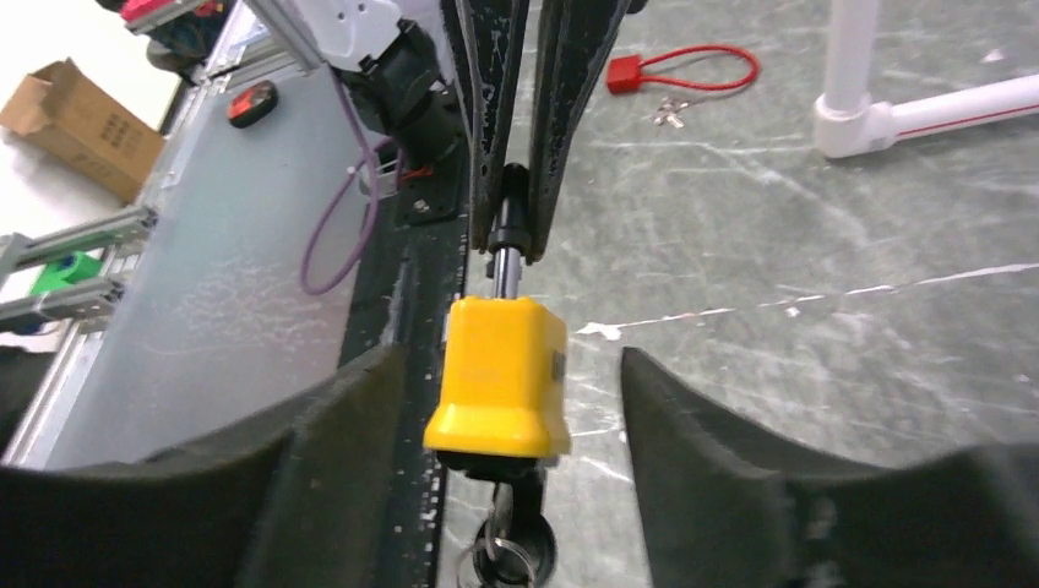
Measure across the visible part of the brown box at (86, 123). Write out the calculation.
Physical span ≈ 35.8 cm
Opposite edges: (64, 161), (106, 93)
Span in the image = √((106 - 64)² + (161 - 93)²) = 80 px
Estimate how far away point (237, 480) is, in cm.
6.6
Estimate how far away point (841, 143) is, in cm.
38.5
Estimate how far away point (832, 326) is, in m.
0.347
